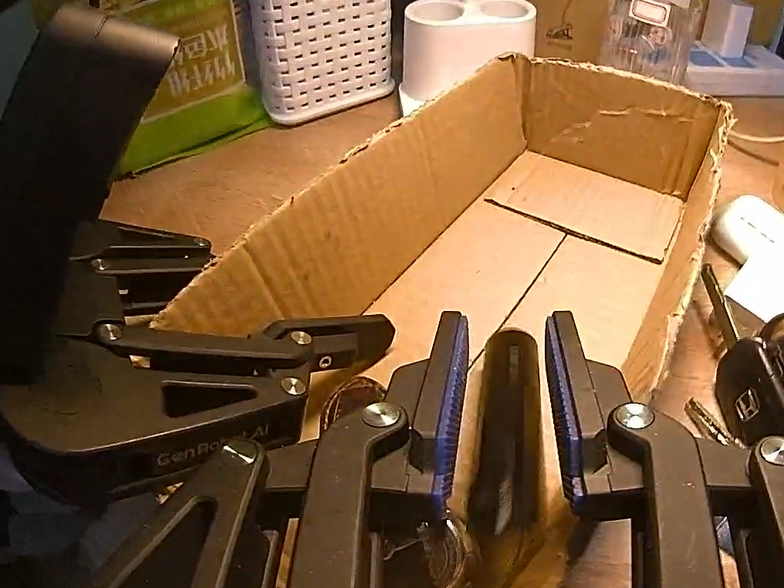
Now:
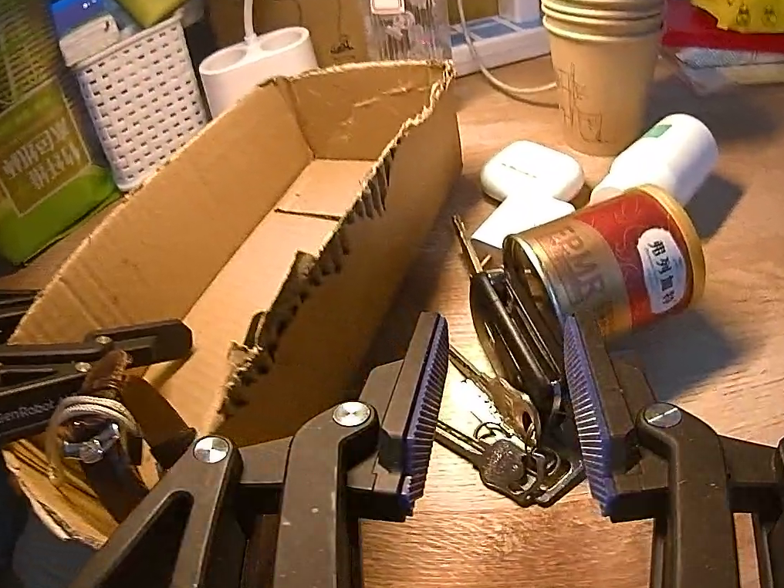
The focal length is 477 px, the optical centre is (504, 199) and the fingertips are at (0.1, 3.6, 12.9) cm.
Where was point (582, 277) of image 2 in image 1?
out of view
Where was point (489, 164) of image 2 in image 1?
[727, 215]
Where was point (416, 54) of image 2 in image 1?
[660, 73]
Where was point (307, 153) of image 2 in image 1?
[522, 143]
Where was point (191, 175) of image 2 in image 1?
[419, 146]
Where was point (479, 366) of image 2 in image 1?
[716, 423]
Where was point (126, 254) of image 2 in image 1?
[330, 226]
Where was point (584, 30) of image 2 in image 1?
out of view
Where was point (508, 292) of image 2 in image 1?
[778, 366]
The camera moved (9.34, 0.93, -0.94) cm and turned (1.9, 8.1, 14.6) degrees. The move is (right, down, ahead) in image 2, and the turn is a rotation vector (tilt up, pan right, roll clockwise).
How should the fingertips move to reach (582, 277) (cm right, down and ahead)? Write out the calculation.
In image 1: out of view, so can't triangulate
Depth ≈ 15.3 cm
Right of the camera = (x − centre x) × depth ÷ focal length = (582 − 504) × 15.3 ÷ 477 = 2.5 cm
Down from the camera = (y − centre y) × depth ÷ focal length = (277 − 199) × 15.3 ÷ 477 = 2.5 cm
Offset = (right, down, depth) − fingertips = (2.5, 2.5, 15.3) − (0.1, 3.6, 12.9) = (2.4, -1.1, 2.4) cm
Between the fingers? no
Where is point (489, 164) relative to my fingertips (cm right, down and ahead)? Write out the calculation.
In image 1: (727, 215)
Lens distortion: too large to triangulate
Depth ≈ 26.2 cm
Right of the camera = (x − centre x) × depth ÷ focal length = (489 − 504) × 26.2 ÷ 477 = -0.8 cm
Down from the camera = (y − centre y) × depth ÷ focal length = (164 − 199) × 26.2 ÷ 477 = -1.9 cm
Offset = (right, down, depth) − fingertips = (-0.8, -1.9, 26.2) − (0.1, 3.6, 12.9) = (-0.9, -5.5, 13.3) cm
Between the fingers? no
